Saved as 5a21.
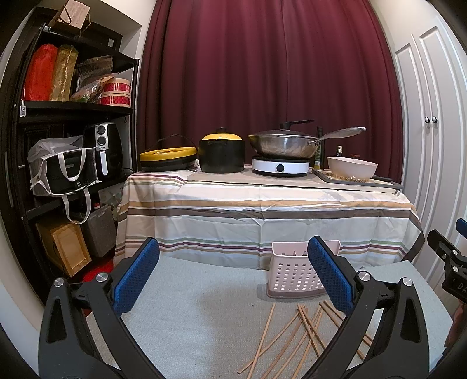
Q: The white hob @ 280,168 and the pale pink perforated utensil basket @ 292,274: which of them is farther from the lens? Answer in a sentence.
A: Of the white hob @ 280,168 and the pale pink perforated utensil basket @ 292,274, the camera is farther from the white hob.
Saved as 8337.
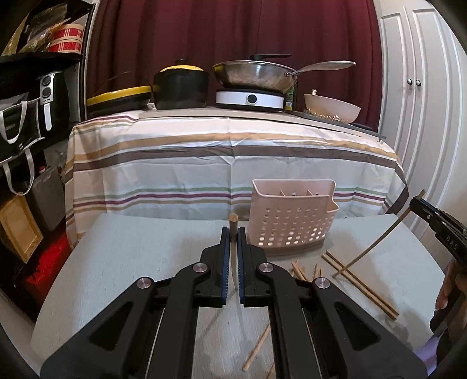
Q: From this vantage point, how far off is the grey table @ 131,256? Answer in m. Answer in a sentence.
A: The grey table @ 131,256 has a depth from the camera of 0.317m.
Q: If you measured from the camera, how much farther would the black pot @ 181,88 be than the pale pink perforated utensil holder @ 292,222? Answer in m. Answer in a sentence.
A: Subtracting the depth of the pale pink perforated utensil holder @ 292,222 from that of the black pot @ 181,88 gives 0.225m.
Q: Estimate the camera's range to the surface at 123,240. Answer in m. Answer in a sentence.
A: The depth at the surface at 123,240 is 0.353m.
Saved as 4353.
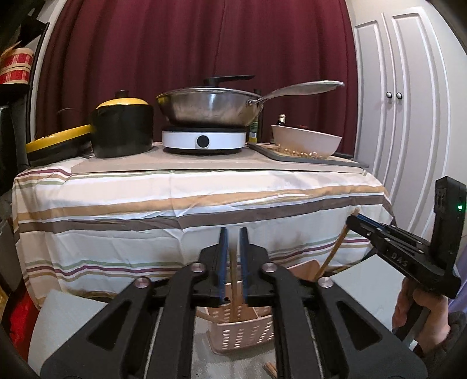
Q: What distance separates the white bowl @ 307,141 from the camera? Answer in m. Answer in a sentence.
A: The depth of the white bowl @ 307,141 is 0.447m.
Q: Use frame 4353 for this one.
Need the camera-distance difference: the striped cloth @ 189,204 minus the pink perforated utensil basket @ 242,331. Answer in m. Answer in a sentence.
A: The difference in camera distance, the striped cloth @ 189,204 minus the pink perforated utensil basket @ 242,331, is 0.161m.
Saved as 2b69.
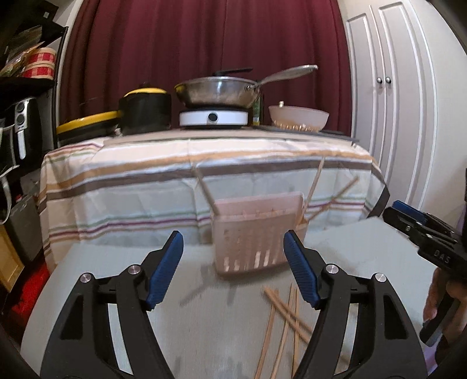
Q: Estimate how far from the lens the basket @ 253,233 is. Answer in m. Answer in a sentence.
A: Seen from the camera, the basket @ 253,233 lies at a depth of 0.288m.
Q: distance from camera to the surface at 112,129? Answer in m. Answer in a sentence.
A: The distance from the camera to the surface at 112,129 is 0.581m.
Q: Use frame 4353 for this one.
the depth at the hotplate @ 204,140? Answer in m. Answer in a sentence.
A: The distance between the lens and the hotplate @ 204,140 is 0.414m.
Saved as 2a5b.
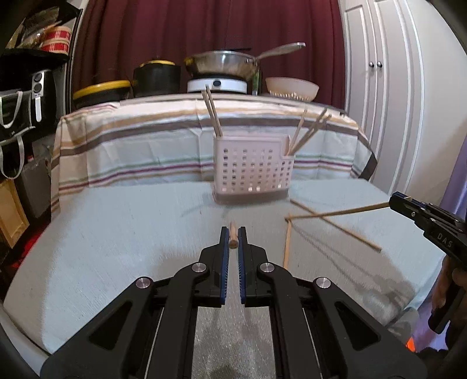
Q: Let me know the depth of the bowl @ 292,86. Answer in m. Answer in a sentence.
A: The photo places the bowl @ 292,86 at a depth of 0.586m.
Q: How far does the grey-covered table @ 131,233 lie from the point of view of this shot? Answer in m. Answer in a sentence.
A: From the viewpoint of this photo, the grey-covered table @ 131,233 is 0.286m away.
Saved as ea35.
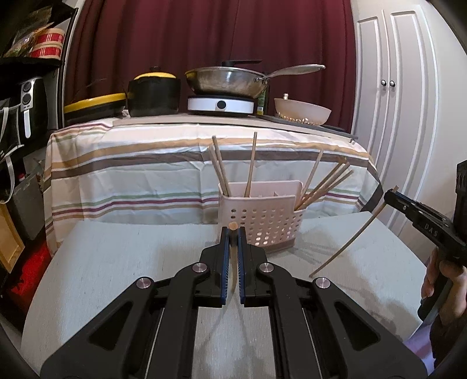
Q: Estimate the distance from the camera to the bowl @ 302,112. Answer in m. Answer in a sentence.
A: The bowl @ 302,112 sits 0.560m from the camera.
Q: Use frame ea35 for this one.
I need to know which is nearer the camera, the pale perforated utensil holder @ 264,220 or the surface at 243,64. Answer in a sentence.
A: When the pale perforated utensil holder @ 264,220 and the surface at 243,64 are compared by distance to the camera, the closer is the pale perforated utensil holder @ 264,220.
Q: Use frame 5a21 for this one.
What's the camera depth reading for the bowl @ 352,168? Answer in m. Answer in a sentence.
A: The distance between the lens and the bowl @ 352,168 is 0.570m.
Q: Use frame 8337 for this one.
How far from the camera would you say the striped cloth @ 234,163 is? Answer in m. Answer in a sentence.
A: The striped cloth @ 234,163 sits 0.486m from the camera.
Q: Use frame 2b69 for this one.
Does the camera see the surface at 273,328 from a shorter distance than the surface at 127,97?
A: yes
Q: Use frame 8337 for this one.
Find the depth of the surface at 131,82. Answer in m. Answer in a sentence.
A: Along the camera's viewing axis, the surface at 131,82 is 0.775m out.
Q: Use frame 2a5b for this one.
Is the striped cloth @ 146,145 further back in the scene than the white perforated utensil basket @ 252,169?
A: yes
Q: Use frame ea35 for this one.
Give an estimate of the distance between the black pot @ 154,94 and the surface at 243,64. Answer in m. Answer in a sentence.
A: Between the black pot @ 154,94 and the surface at 243,64, the distance is 0.567m.
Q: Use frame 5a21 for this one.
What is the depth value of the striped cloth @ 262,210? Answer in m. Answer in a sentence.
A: From the lens, the striped cloth @ 262,210 is about 0.586m away.
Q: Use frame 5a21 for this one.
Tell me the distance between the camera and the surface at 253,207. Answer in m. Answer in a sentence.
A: The surface at 253,207 appears at a camera distance of 0.593m.
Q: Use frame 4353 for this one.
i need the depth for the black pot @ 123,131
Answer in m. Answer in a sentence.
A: The black pot @ 123,131 appears at a camera distance of 0.416m.
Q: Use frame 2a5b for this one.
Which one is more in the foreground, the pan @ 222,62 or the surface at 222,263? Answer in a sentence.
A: Comparing how far the pan @ 222,62 and the surface at 222,263 are from the camera, the nearer is the surface at 222,263.
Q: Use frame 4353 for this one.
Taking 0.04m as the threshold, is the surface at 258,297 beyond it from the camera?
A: yes
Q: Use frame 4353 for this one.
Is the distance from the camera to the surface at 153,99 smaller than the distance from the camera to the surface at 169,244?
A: no
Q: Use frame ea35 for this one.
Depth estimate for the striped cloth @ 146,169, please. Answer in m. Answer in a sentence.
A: Judging by eye, the striped cloth @ 146,169 is 0.471m from the camera.
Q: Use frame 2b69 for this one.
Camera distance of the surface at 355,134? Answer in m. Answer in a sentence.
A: The distance between the lens and the surface at 355,134 is 0.957m.
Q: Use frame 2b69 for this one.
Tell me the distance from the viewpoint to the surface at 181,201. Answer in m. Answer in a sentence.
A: The photo places the surface at 181,201 at a depth of 0.476m.
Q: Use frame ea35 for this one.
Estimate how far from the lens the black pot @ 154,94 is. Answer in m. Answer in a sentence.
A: The range from the camera to the black pot @ 154,94 is 0.535m.
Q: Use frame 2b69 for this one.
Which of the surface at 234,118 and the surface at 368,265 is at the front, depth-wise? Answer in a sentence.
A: Between the surface at 234,118 and the surface at 368,265, the one more in the foreground is the surface at 368,265.
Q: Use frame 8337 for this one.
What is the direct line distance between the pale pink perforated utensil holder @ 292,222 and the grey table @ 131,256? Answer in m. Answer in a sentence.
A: From the pale pink perforated utensil holder @ 292,222 to the grey table @ 131,256 it is 0.334m.
